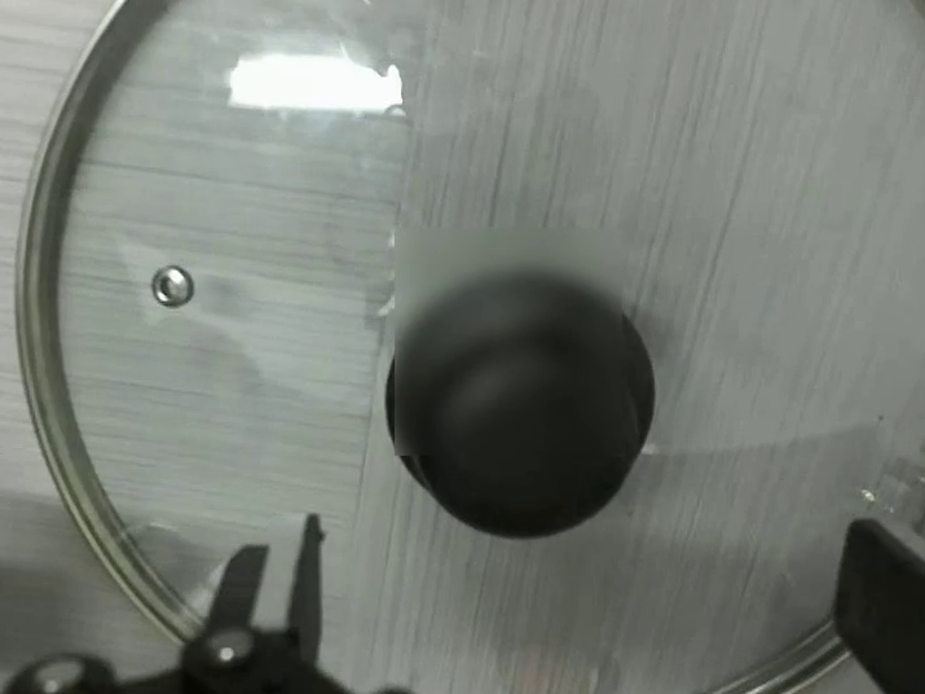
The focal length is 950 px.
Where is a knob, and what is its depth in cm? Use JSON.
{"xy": [522, 408], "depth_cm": 20.6}
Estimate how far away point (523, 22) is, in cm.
21.6
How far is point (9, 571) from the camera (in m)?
0.29
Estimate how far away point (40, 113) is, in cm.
23.1
